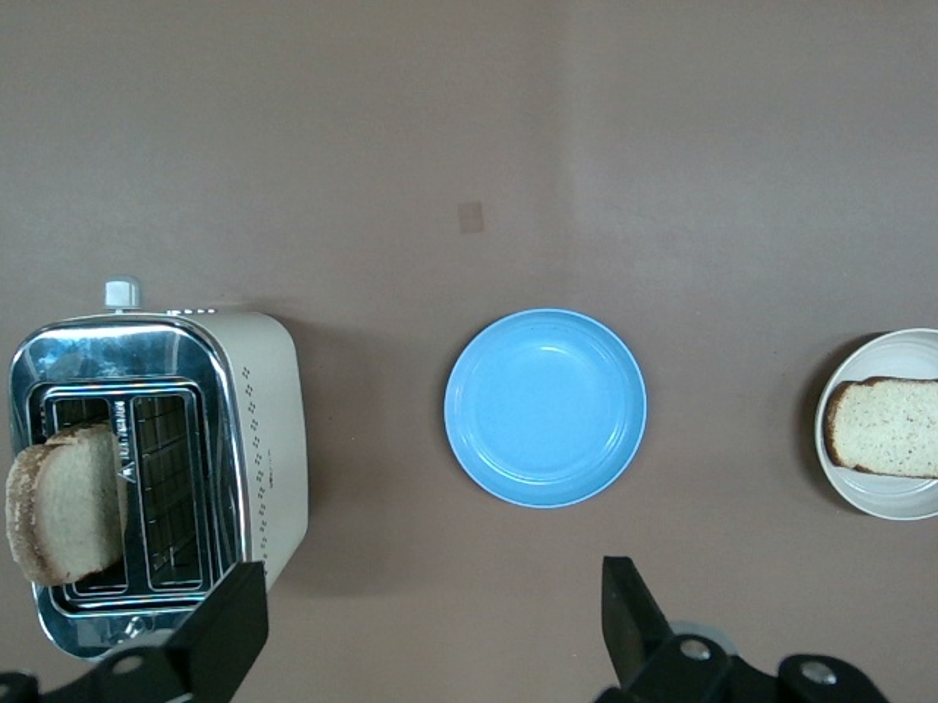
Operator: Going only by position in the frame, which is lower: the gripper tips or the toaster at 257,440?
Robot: the gripper tips
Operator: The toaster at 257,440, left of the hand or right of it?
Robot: left
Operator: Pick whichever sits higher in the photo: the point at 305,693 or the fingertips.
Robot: the fingertips
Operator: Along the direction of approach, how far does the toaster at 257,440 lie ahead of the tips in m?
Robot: 0.261
